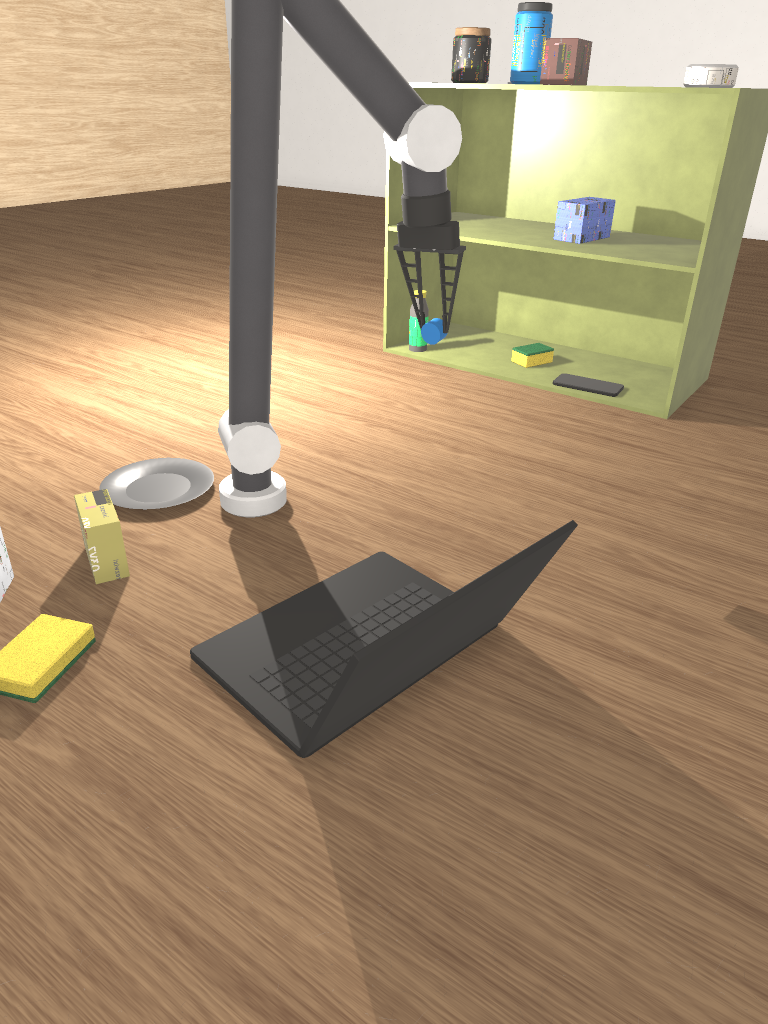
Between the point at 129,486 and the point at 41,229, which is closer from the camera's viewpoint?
the point at 129,486

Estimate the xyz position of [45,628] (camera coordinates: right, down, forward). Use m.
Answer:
(-0.398, 0.137, 0.877)

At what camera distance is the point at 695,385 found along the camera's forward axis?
1660mm

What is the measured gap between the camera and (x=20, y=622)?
92.8cm

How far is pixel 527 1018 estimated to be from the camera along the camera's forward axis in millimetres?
543

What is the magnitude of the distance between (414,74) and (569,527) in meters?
4.02

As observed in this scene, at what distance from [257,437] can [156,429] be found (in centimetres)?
42.9

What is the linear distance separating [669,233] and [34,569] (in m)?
1.48

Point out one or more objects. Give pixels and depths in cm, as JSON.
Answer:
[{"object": "box", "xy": [102, 536], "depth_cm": 97.2}, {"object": "sponge", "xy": [42, 656], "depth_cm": 83.5}]

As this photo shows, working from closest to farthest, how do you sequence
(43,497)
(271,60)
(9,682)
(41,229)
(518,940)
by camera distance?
(518,940) < (9,682) < (271,60) < (43,497) < (41,229)

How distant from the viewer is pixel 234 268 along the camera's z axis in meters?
1.00

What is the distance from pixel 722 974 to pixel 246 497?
83.1 centimetres

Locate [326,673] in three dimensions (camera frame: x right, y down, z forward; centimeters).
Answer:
(-6.5, 18.2, 83.9)

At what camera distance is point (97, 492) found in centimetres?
104.0

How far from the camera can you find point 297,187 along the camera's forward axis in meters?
4.78

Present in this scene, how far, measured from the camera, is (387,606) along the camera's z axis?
94.7 cm

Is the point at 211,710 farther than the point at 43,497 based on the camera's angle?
No

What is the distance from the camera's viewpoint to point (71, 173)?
4.08m
